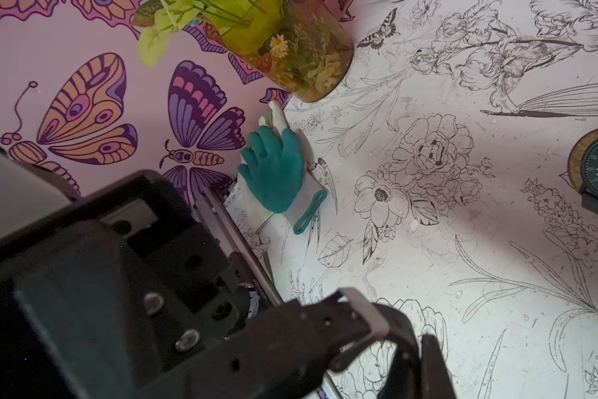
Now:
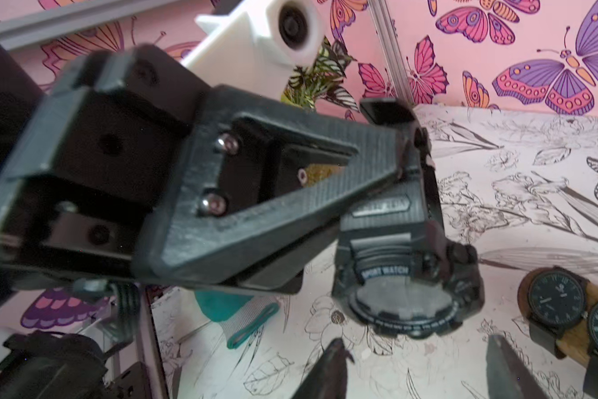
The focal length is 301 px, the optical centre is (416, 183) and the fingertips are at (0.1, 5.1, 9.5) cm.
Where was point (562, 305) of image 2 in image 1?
out of view
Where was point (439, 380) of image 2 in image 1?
[487, 242]
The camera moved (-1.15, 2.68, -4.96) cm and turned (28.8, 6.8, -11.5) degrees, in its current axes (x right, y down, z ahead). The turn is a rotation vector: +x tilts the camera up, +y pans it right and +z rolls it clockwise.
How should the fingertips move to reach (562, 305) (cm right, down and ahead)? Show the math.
Same point in image 1: out of view, so can't triangulate
Depth by eye ≈ 21.8 cm
Right of the camera ≈ 10.6 cm
Down from the camera ≈ 8.2 cm
From the fingertips = (right, down, depth) - fingertips = (10.6, 8.2, 21.8) - (0.1, 5.1, 9.5) = (10.5, 3.1, 12.3) cm
Between the fingers? no
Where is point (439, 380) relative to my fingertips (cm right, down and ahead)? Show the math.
Same point in image 1: (487, 242)
Lens distortion: small, but non-square pixels can throw off triangulation
Depth by eye ≈ 28.8 cm
Right of the camera ≈ 2.3 cm
Down from the camera ≈ 17.6 cm
From the fingertips = (right, down, depth) - fingertips = (2.3, 17.6, 28.8) - (0.1, 5.1, 9.5) = (2.2, 12.5, 19.3) cm
Between the fingers? no
